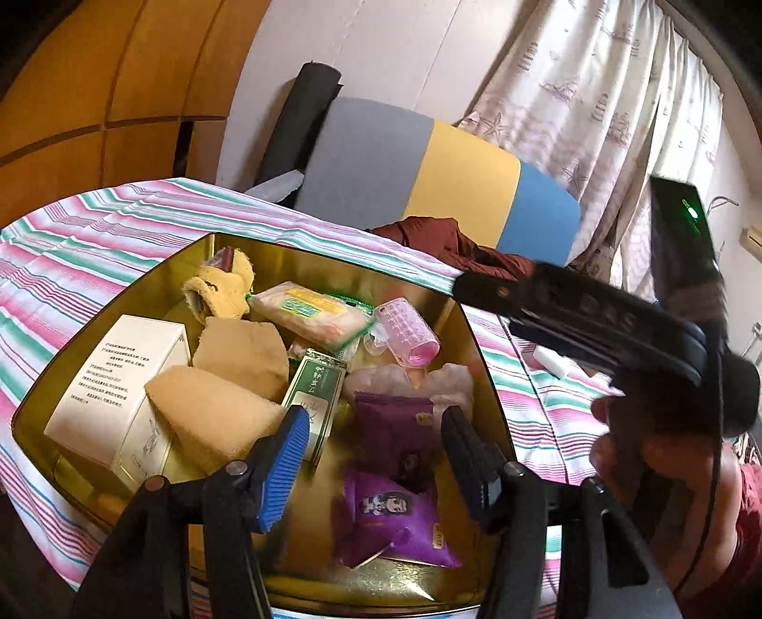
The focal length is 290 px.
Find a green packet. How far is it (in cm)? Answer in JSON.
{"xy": [315, 391], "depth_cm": 16.8}
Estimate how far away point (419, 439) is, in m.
0.16
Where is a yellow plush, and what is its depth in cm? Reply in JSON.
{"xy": [224, 286], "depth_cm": 21.5}
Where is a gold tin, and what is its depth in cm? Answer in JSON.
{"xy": [467, 336], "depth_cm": 25.0}
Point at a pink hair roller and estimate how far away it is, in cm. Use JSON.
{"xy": [405, 334], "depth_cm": 25.6}
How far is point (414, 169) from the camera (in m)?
0.90
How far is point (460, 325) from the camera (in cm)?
26.8
